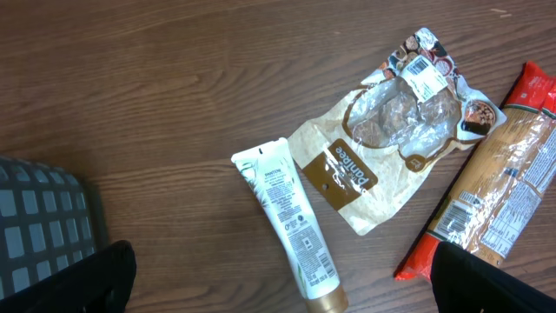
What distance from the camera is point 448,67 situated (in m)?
0.335

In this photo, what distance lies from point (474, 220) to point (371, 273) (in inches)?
5.23

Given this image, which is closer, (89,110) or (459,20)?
(459,20)

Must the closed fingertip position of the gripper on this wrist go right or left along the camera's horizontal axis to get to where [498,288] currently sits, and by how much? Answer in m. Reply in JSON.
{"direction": "right", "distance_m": 0.050}

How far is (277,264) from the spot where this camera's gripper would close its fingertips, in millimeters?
285

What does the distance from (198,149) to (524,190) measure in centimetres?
39.0

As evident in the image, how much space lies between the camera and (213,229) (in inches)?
14.67

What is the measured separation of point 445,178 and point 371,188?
101 millimetres

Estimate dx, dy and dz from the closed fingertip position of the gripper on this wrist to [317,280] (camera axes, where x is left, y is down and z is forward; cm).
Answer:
(-4.3, 10.1, 21.3)

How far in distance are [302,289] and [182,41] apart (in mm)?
366

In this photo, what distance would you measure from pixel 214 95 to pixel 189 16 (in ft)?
0.409

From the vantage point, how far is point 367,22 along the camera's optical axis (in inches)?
15.05

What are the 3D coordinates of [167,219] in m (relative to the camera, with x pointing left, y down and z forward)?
(0.151, 0.083, 0.379)

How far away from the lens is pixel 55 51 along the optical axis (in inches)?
16.53

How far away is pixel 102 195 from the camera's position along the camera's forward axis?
39.1cm

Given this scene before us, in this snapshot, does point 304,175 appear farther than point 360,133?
Yes

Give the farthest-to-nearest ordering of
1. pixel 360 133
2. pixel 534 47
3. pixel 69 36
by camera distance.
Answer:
pixel 69 36
pixel 534 47
pixel 360 133

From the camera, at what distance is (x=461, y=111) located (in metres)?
0.332

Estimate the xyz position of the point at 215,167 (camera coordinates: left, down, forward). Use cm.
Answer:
(8.6, 1.3, 38.0)

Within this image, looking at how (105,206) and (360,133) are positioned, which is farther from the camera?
(105,206)

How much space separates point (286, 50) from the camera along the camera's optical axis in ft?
1.274

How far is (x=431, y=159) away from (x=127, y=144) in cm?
40.1

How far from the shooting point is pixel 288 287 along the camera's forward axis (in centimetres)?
35.7

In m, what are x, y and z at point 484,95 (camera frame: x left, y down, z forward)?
(-0.241, -0.073, 0.328)

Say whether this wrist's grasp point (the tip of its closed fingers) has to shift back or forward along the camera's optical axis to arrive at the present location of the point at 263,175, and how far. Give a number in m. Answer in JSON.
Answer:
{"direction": "forward", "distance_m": 0.241}

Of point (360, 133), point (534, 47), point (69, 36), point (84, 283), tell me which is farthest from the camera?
point (69, 36)

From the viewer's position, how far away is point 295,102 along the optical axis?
0.380 metres
